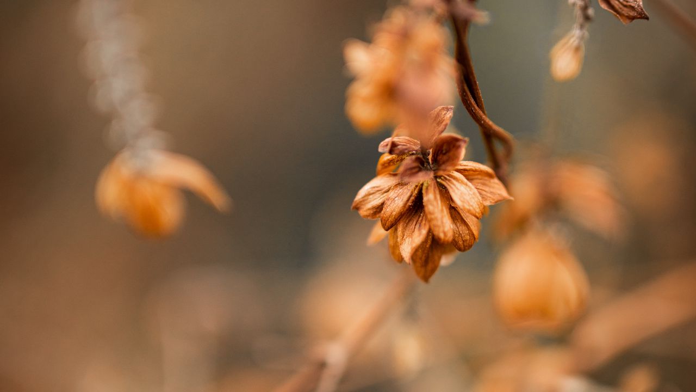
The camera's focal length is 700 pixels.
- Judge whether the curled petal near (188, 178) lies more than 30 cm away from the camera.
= Nope.
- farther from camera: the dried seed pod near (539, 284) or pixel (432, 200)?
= dried seed pod near (539, 284)
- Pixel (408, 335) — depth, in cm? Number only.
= 12.1
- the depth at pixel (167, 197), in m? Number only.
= 0.129
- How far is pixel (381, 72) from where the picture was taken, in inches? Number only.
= 4.2
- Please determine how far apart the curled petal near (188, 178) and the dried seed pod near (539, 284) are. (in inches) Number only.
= 2.5
